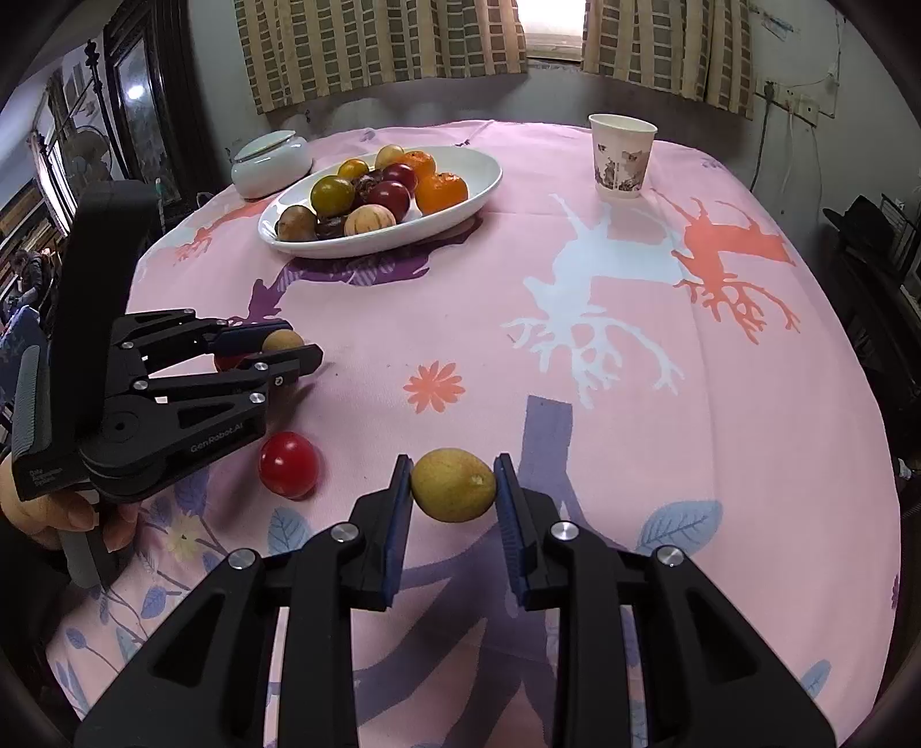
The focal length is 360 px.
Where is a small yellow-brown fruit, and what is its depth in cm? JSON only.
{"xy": [452, 484], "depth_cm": 10.1}
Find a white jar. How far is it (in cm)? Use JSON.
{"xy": [273, 162], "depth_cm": 40.9}
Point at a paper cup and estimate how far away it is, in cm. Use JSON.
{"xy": [621, 141], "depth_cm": 25.8}
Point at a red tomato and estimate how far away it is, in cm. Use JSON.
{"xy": [289, 466], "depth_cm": 14.5}
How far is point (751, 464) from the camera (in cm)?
13.1
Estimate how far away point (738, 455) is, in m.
0.136
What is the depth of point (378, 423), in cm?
18.0
